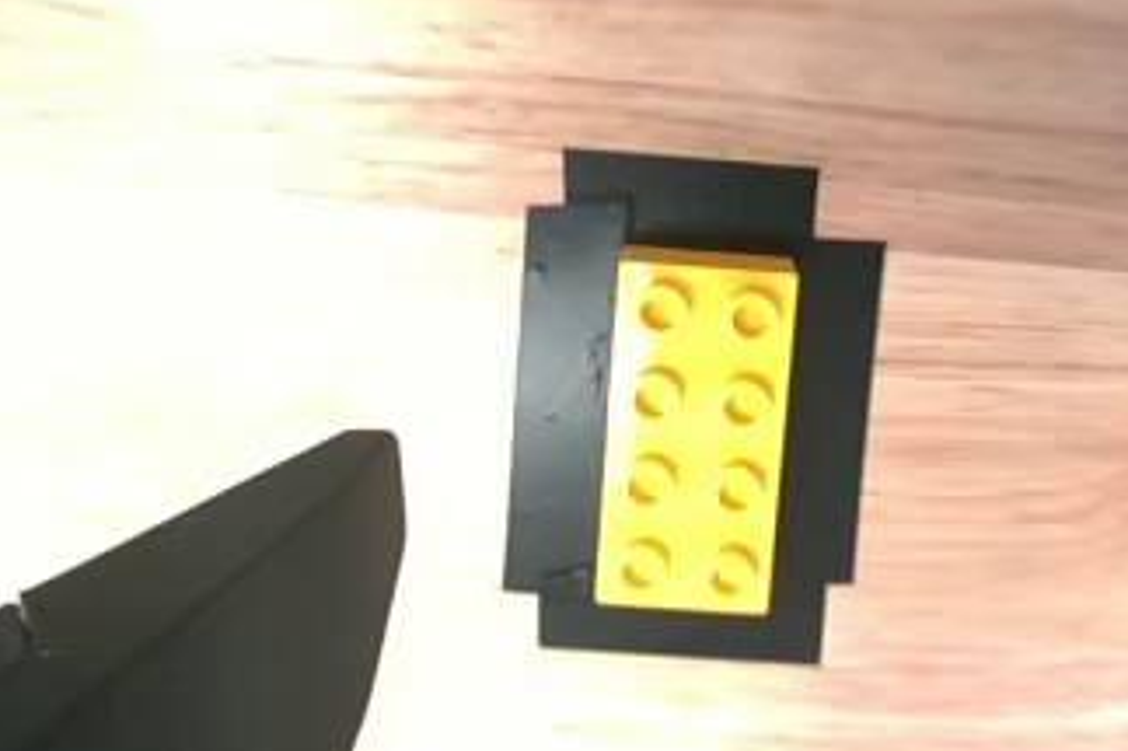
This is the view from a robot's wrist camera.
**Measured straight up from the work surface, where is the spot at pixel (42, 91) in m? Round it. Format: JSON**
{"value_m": 0.00}

